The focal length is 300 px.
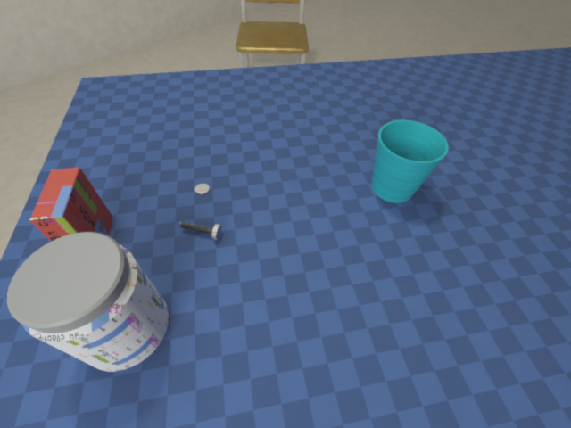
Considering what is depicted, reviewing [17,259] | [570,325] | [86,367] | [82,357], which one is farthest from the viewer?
[17,259]

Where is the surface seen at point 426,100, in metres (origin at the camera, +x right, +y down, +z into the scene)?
(0.277, -0.224, 0.600)

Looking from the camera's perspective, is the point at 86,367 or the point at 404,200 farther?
the point at 404,200

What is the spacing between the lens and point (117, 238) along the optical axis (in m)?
0.379

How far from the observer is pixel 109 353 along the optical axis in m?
0.246

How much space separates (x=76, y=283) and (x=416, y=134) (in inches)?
16.21

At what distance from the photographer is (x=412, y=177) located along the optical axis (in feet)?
1.243

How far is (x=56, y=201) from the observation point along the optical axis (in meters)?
0.299

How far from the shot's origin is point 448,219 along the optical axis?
1.353ft

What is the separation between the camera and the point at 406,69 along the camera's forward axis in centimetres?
67.7

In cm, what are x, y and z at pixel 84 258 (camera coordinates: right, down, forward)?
(-15.1, 3.3, 22.8)

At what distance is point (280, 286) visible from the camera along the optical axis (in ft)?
1.131

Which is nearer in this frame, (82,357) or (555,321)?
(82,357)

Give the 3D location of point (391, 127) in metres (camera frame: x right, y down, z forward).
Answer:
(0.141, -0.116, 0.406)

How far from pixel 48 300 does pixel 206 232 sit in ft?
0.607

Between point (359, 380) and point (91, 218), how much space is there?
1.085 feet

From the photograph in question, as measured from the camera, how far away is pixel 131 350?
26.3cm

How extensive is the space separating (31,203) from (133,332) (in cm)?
29.1

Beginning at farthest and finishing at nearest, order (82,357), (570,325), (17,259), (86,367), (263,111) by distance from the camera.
(263,111) → (17,259) → (570,325) → (86,367) → (82,357)

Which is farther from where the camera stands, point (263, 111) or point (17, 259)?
point (263, 111)

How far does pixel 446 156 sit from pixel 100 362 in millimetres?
528

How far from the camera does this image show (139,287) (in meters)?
0.244

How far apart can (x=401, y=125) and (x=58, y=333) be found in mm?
421
